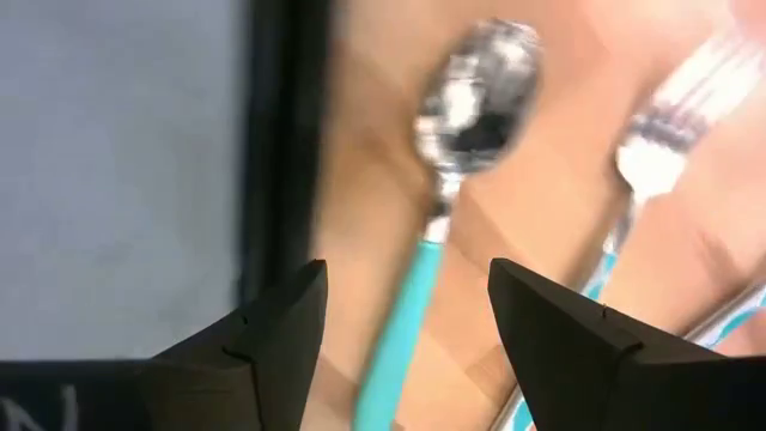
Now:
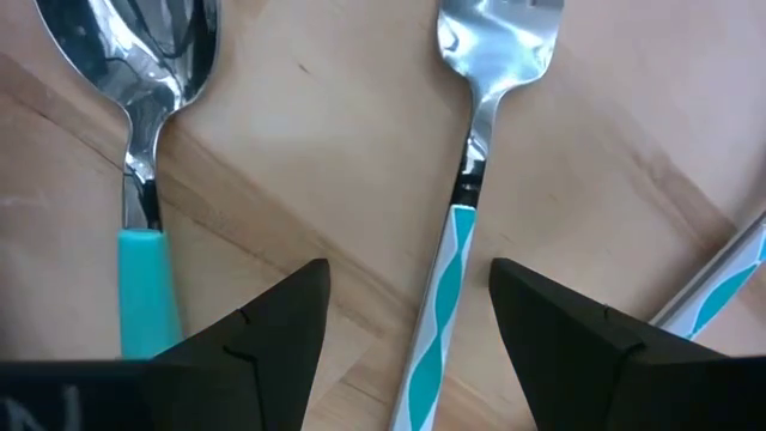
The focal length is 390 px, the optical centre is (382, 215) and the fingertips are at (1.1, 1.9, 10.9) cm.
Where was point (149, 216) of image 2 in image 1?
[438, 232]
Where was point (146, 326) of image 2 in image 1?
[414, 299]
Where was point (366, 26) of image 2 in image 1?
[578, 147]
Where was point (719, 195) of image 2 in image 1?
[744, 263]
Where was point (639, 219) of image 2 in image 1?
[696, 272]
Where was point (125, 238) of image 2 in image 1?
[424, 246]
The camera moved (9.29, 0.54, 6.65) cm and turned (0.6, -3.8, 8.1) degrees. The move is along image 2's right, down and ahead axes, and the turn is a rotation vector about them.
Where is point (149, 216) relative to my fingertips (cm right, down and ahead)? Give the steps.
In image 1: (438, 232)
Lens distortion: small
Without the rotation = (438, 232) rotated by (-0.6, 3.8, -8.1) degrees = (467, 226)
Disparity in x = 467 − 149 = 318 px
Pixels from centre = 467 − 382 = 85 px
Depth = (focal length × move right − pixels from centre × move ahead) / disparity = (390 × 9.29 − 85 × 6.65) / 318 = (3623.1 − 565.25) / 318 = 3057.85 / 318 = 9.6 cm
Right of the camera = (x − centre x) × depth / focal length = (149 − 382) × 9.6 / 390 = -5.7 cm
Down from the camera = (y − centre y) × depth / focal length = (216 − 215) × 9.6 / 390 = 0.0 cm
From the fingertips = (right, down, depth) − fingertips = (-5.7, 0.0, 9.6) − (1.1, 1.9, 10.9) = (-6.8, -1.9, -1.3) cm
Would closing now pinch that exact spot? no
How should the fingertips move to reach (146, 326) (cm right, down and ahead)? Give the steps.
In image 1: (414, 299)
Lens distortion: small
Without the rotation = (414, 299) rotated by (-0.6, 3.8, -8.1) degrees = (452, 297)
Disparity in x = 452 − 146 = 306 px
Pixels from centre = 452 − 382 = 70 px
Depth = (focal length × move right − pixels from centre × move ahead) / disparity = (390 × 9.29 − 70 × 6.65) / 306 = (3623.1 − 465.5) / 306 = 3157.6 / 306 = 10.3 cm
Right of the camera = (x − centre x) × depth / focal length = (146 − 382) × 10.3 / 390 = -6.2 cm
Down from the camera = (y − centre y) × depth / focal length = (326 − 215) × 10.3 / 390 = 2.9 cm
From the fingertips = (right, down, depth) − fingertips = (-6.2, 2.9, 10.3) − (1.1, 1.9, 10.9) = (-7.3, 1.0, -0.6) cm
Would closing now pinch that exact spot? no
